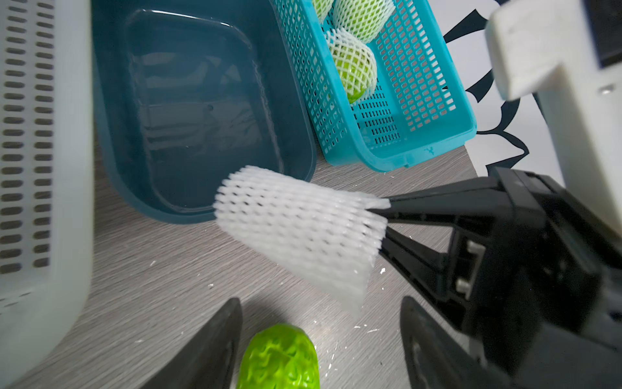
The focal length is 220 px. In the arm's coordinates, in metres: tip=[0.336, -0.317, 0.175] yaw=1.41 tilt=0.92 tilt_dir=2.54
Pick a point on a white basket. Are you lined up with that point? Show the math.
White basket: at (59, 187)
Going straight down, the gripper lands at: (243, 285)
Error right in the picture: about -0.111 m
Error up in the picture: about 0.050 m
Picture right, in the arm's axes = (cos(yaw), sin(yaw)) = (cos(1.41), sin(1.41)) = (0.160, 0.987)
Picture up, in the arm's axes = (-sin(yaw), cos(yaw)) = (-0.987, 0.160)
Move = error right * picture right + error up * picture up = -0.111 * (0.160, 0.987) + 0.050 * (-0.987, 0.160) = (-0.067, -0.102) m
New position = tip + move = (0.336, -0.317) + (-0.067, -0.102) = (0.269, -0.419) m
Distance to move = sqrt((-0.067)^2 + (-0.102)^2) = 0.122 m
Lined up (within 0.02 m)? 0.122 >= 0.02, so no
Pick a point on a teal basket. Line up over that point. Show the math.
Teal basket: at (413, 122)
Going straight down, the gripper lands at: (243, 285)
Error right in the picture: about 0.268 m
Error up in the picture: about 0.251 m
Picture right, in the arm's axes = (cos(yaw), sin(yaw)) = (cos(1.41), sin(1.41)) = (0.160, 0.987)
Picture up, in the arm's axes = (-sin(yaw), cos(yaw)) = (-0.987, 0.160)
Move = error right * picture right + error up * picture up = 0.268 * (0.160, 0.987) + 0.251 * (-0.987, 0.160) = (-0.205, 0.305) m
New position = tip + move = (0.336, -0.317) + (-0.205, 0.305) = (0.131, -0.012) m
Distance to move = sqrt((-0.205)^2 + 0.305^2) = 0.367 m
Lined up before the move (within 0.02 m)? 0.367 >= 0.02, so no
